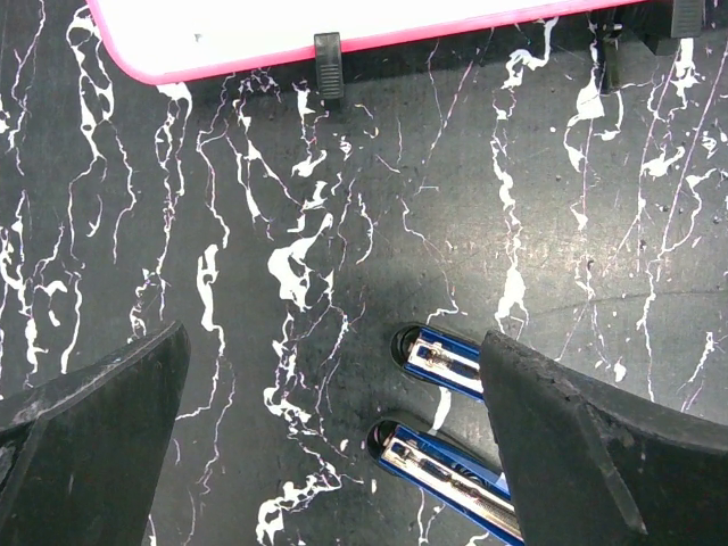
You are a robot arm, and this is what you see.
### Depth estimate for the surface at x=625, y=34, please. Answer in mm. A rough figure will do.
268 millimeters from the camera.

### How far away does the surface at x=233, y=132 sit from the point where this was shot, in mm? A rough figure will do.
Looks like 296 millimeters.

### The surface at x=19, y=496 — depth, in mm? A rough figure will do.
It's 69 millimeters away.

